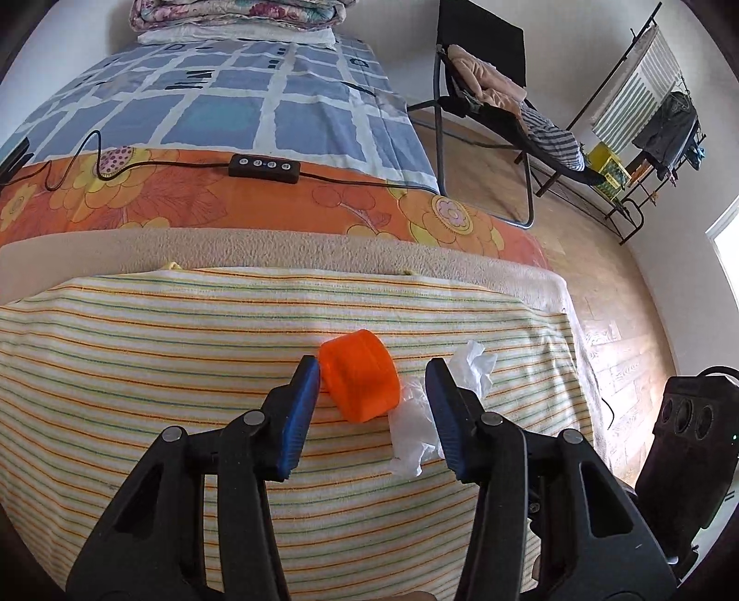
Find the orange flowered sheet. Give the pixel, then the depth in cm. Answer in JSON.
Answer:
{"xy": [185, 199], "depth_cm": 19.5}

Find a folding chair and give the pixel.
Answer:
(483, 34)

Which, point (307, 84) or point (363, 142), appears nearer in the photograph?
point (363, 142)

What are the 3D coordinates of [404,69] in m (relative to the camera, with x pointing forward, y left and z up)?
(1.123, -0.173, 1.135)

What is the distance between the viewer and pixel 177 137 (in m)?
0.259

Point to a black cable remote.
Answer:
[263, 168]

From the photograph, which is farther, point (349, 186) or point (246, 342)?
point (349, 186)

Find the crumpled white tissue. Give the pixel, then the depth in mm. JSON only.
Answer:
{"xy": [415, 430], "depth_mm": 131}

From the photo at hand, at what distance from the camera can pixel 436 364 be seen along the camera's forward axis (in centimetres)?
10.8

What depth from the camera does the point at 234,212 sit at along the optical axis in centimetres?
20.8

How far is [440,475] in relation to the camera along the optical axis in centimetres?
14.9

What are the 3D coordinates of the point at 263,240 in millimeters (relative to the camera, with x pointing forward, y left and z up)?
(180, 72, 35)

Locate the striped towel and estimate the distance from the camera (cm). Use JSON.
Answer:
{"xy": [138, 351], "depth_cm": 11.7}

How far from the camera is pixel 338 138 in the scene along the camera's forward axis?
0.350m

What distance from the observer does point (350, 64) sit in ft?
2.000

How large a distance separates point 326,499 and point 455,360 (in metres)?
0.109

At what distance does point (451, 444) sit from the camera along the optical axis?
75mm

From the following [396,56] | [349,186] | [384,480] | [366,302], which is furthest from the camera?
[396,56]

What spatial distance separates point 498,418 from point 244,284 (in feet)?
0.488

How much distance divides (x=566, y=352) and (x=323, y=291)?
269 mm

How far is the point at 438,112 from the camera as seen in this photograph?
848 millimetres

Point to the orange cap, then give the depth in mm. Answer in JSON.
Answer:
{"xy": [360, 375], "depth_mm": 124}

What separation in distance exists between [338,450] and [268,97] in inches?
19.12
